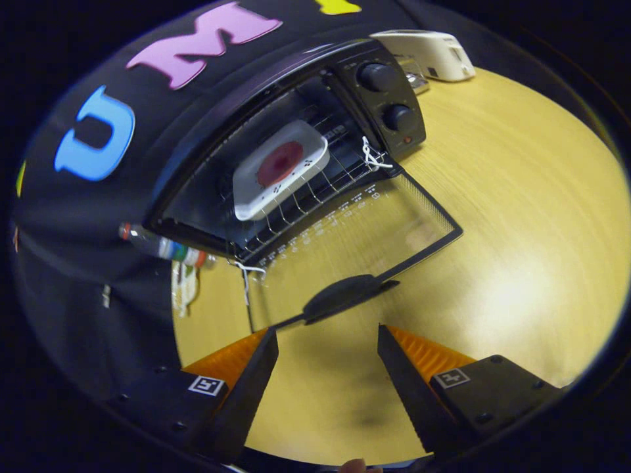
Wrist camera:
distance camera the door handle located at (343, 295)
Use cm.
The camera is 24.6 centimetres from the door handle located at (343, 295).
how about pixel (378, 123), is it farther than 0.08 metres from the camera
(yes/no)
yes
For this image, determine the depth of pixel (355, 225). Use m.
About 0.288 metres from the camera.
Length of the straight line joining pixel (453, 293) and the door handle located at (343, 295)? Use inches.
Close to 5.1 inches.
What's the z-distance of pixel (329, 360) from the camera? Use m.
0.211 metres from the camera.
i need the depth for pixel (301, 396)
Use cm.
19.8 centimetres.
